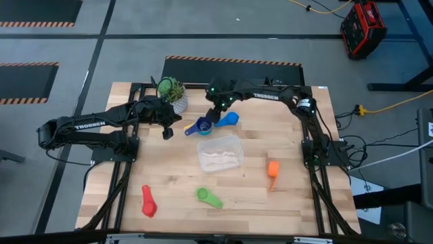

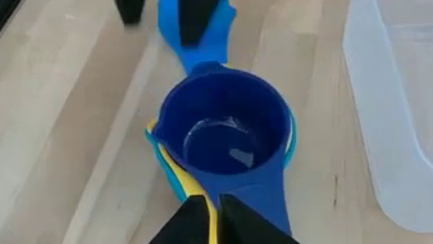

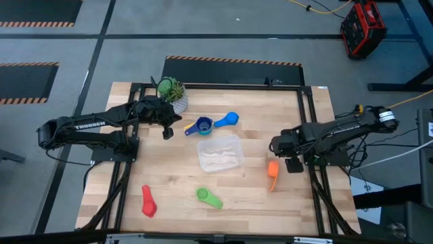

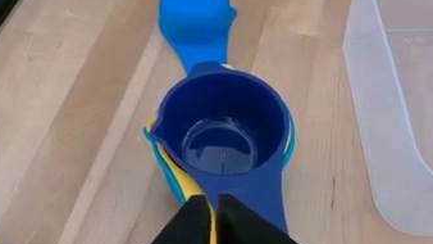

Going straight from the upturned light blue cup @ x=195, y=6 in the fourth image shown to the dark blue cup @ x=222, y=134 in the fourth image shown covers 0.13 metres.
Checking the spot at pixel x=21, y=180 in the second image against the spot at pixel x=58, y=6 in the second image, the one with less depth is the spot at pixel x=21, y=180 in the second image.
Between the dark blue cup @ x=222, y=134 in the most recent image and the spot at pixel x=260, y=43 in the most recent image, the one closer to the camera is the dark blue cup @ x=222, y=134 in the most recent image.
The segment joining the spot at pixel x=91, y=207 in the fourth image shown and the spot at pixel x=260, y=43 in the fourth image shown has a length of 0.20 metres.
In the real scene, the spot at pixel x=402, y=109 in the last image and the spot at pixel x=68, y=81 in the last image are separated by 0.25 metres, point to point.
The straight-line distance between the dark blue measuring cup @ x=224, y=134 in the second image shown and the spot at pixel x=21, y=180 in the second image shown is 0.15 metres.
